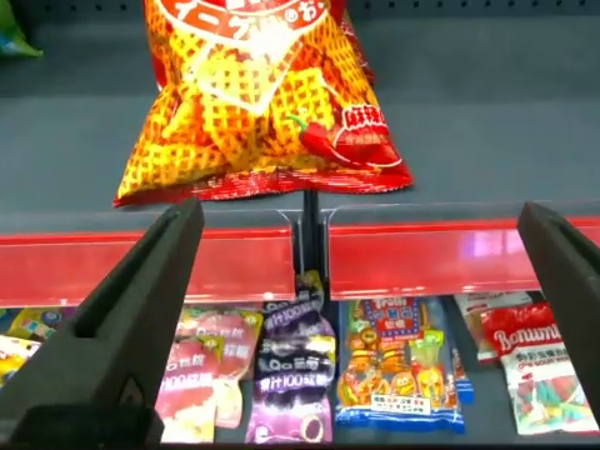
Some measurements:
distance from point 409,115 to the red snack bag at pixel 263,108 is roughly 121 mm
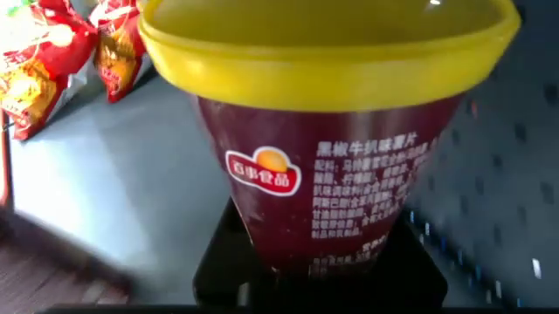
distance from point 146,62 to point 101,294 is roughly 360 mm
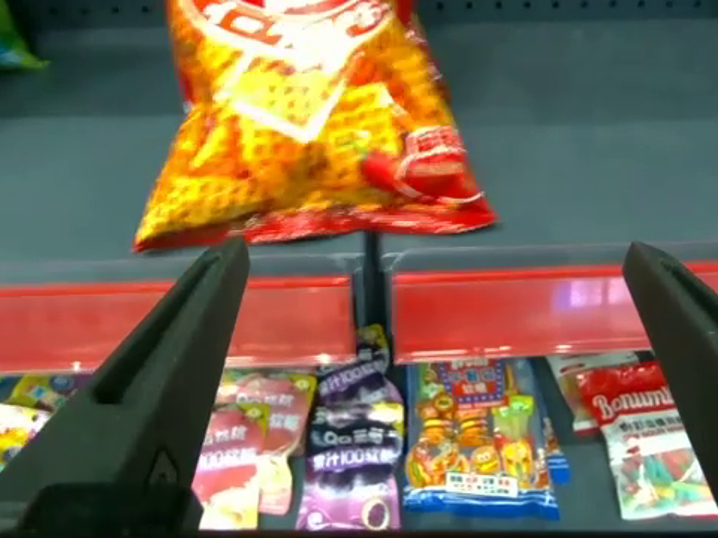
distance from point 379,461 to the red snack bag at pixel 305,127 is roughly 408 mm
